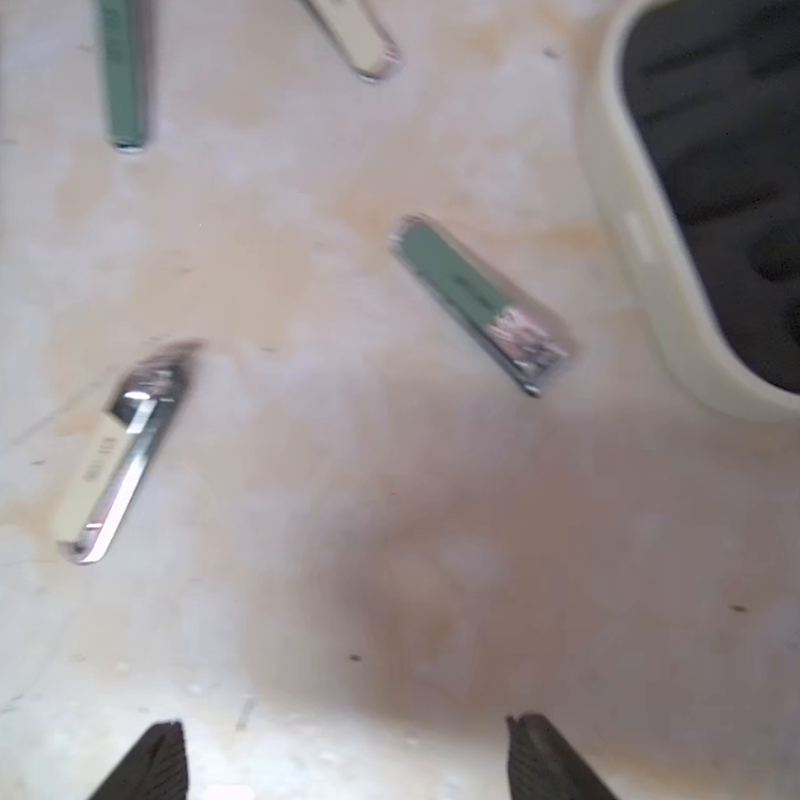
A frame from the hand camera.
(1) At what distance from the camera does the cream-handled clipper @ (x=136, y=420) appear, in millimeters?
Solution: 150 millimeters.
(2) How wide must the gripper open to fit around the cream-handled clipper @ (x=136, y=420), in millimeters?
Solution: 17 millimeters.
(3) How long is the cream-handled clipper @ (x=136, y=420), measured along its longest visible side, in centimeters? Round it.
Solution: 6 centimeters.
